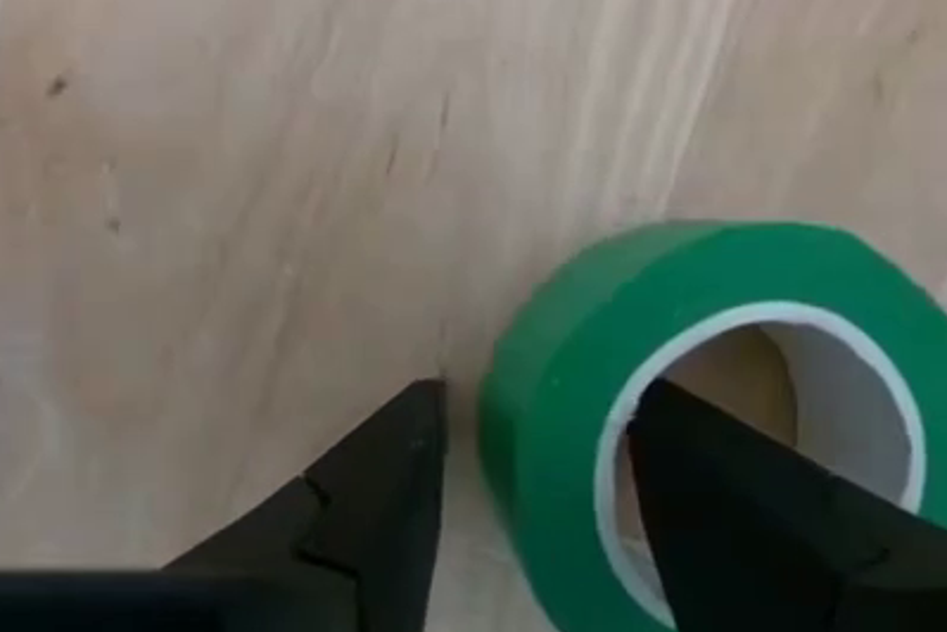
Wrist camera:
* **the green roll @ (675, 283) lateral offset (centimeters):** right: 1.4
